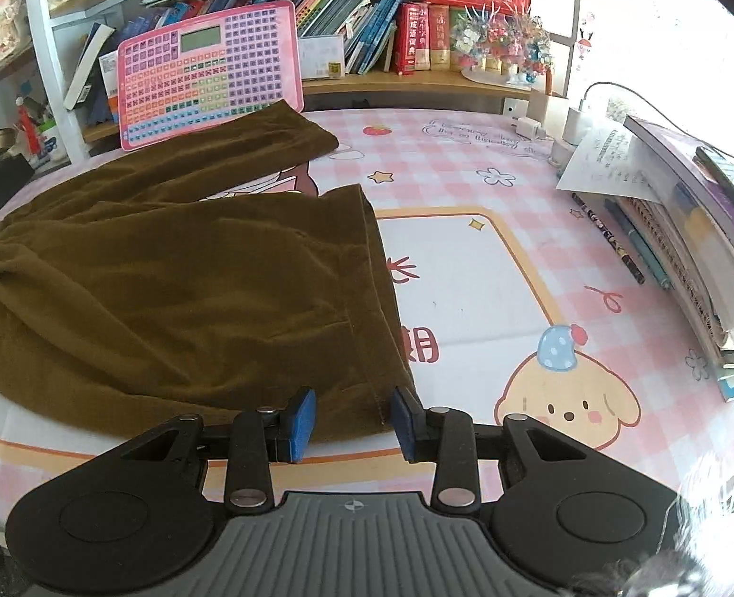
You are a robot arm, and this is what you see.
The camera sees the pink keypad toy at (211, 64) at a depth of 0.44m.
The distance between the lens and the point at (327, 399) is 0.15m.
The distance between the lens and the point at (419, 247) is 0.27m.
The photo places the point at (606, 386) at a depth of 0.18m.
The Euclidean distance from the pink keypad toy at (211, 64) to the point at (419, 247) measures 0.47m.
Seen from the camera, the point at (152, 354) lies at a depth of 0.16m.
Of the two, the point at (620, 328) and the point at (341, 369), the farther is the point at (620, 328).
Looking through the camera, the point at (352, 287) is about 0.19m away.
